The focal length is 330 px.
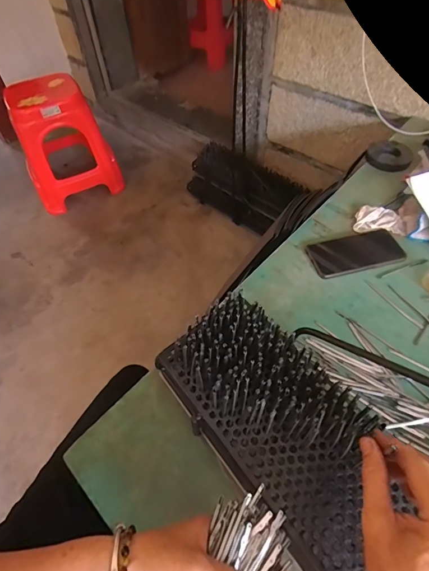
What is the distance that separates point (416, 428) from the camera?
0.448 m

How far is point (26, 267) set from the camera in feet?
4.677

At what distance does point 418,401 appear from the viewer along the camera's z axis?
18.28 inches

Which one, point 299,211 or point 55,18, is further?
point 55,18

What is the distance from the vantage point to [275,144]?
126.1cm

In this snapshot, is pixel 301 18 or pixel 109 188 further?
pixel 109 188

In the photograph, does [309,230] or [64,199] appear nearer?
[309,230]

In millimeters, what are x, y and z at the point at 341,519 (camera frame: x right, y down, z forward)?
(115, 212, 327)

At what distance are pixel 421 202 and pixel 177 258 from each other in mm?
914

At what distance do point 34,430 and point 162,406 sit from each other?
31.20 inches

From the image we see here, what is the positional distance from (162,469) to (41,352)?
3.018ft

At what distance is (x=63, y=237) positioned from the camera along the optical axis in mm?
1477

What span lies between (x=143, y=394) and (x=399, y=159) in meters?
0.724

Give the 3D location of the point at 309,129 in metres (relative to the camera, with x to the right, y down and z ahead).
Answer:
(0.325, -0.537, 1.109)

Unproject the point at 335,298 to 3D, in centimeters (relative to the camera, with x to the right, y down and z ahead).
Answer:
(19.8, 1.9, 55.9)

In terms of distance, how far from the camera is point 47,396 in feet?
3.583

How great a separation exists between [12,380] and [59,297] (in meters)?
0.338

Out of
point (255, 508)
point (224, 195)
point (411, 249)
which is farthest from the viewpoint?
point (224, 195)

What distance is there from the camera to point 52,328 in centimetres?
122.6

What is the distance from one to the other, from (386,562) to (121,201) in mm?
1575

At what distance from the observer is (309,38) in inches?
35.97

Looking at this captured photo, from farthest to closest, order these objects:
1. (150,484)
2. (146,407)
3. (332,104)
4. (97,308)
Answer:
(97,308), (332,104), (146,407), (150,484)

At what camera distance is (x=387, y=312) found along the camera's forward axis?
54.6 centimetres
